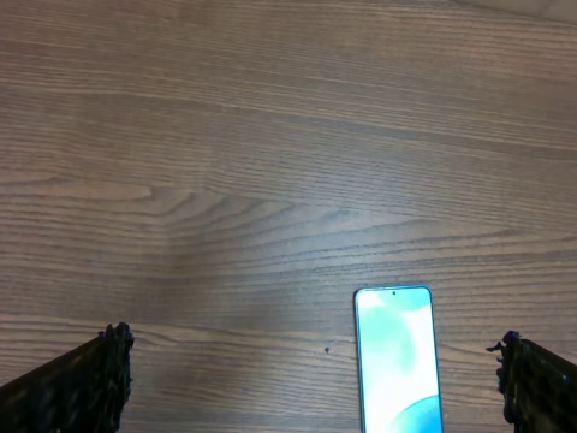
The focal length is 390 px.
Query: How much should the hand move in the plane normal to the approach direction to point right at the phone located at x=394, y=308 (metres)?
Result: right: 0.072 m / down: 0.168 m
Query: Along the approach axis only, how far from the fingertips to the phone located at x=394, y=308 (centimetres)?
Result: 22.3 cm
